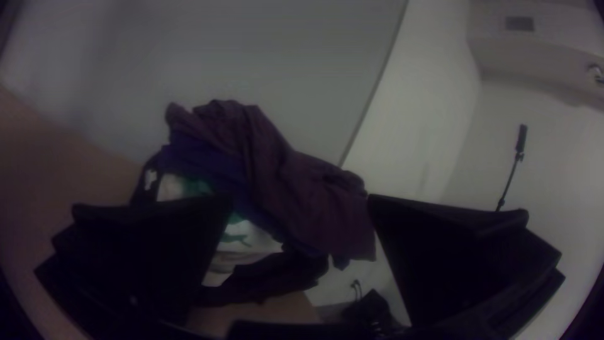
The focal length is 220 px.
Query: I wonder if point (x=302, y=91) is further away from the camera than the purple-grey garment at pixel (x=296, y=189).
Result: Yes
